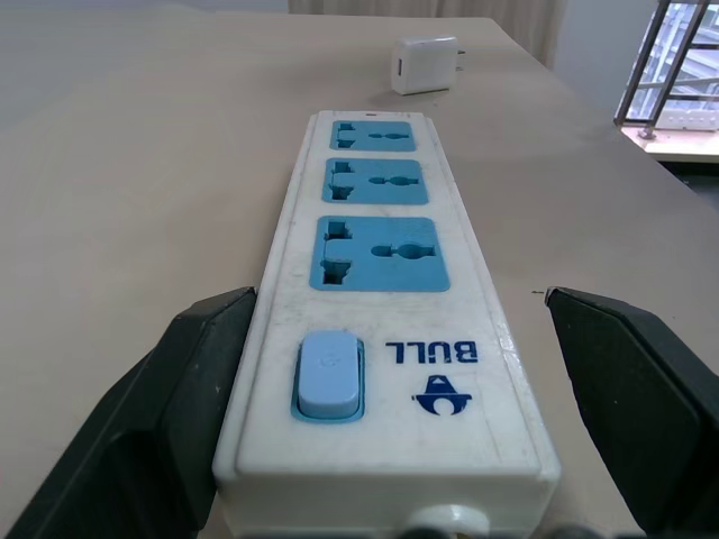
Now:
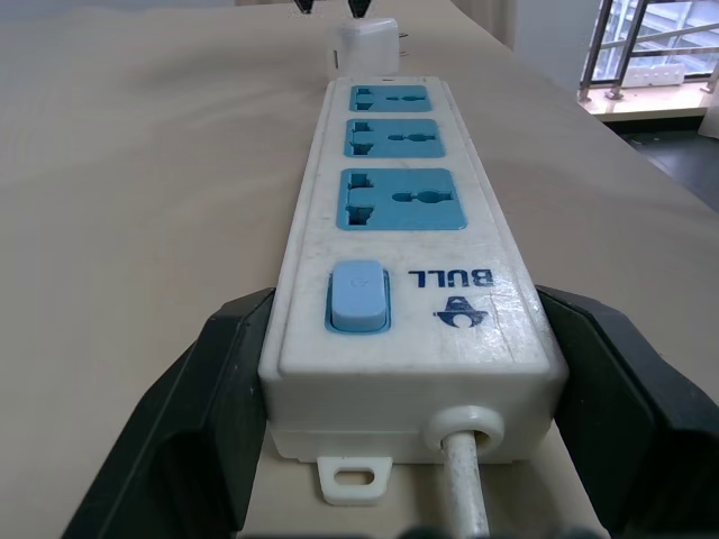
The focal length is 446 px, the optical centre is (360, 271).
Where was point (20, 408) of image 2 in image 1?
[111, 349]
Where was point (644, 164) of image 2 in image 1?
[657, 203]
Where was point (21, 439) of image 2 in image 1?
[113, 373]
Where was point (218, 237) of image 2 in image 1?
[273, 230]
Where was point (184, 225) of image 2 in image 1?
[244, 216]
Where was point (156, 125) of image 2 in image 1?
[218, 127]
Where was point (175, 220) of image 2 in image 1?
[236, 212]
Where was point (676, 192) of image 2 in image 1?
[683, 231]
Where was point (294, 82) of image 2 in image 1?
[343, 99]
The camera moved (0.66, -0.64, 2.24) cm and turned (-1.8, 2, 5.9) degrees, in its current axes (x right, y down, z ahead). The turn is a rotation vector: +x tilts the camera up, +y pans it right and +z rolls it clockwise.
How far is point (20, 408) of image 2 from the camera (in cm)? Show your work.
Same point in image 1: (111, 349)
Lens distortion: small
Without the rotation = (111, 349) rotated by (1.8, -2, -5.9) degrees = (101, 362)
Shift in x = 101 - 20 = 81 px
Pixels from centre = 101 - 360 = -259 px
Depth = (focal length * move right - pixels from centre * move ahead) / shift = (446 * 0.66 - (-259) * 2.24) / 81 = (294.36 - (-580.16)) / 81 = 874.52 / 81 = 10.8 cm
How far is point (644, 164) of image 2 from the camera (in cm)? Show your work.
Same point in image 1: (657, 203)
Lens distortion: small
Without the rotation = (657, 203) rotated by (1.8, -2, -5.9) degrees = (628, 161)
Shift in x = 628 - 644 = -16 px
Pixels from centre = 628 - 360 = 268 px
Depth = (focal length * move right - pixels from centre * move ahead) / shift = (446 * 0.66 - 268 * 2.24) / (-16) = (294.36 - 600.32) / (-16) = -305.96 / (-16) = 19.1 cm
